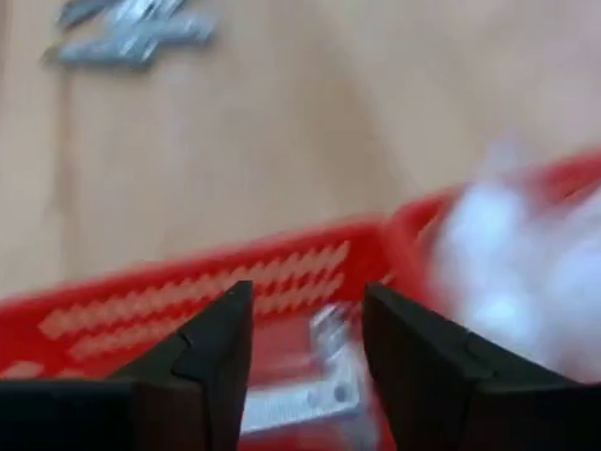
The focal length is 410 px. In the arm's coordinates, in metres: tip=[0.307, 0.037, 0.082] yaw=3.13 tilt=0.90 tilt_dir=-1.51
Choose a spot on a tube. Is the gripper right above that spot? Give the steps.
Tube: pixel (329, 365)
Where the gripper would land: (304, 362)
Gap right in the image ≈ 0.011 m
Gap up in the image ≈ -0.002 m
Image right, in the arm's axes = (cos(yaw), sin(yaw)) = (cos(3.13), sin(3.13)) = (-1.000, 0.012)
Image up, in the arm's axes = (-sin(yaw), cos(yaw)) = (-0.012, -1.000)
Move = gap right · image right + gap up · image up = 0.011 · (-1.000, 0.012) + (-0.002) · (-0.012, -1.000) = (-0.011, 0.002) m
Goal = tip + move = (0.307, 0.037) + (-0.011, 0.002) = (0.296, 0.039) m
Distance to move = √((-0.011)² + 0.002²) = 0.011 m
Lined up (within 0.02 m)? 0.011 < 0.02, so yes
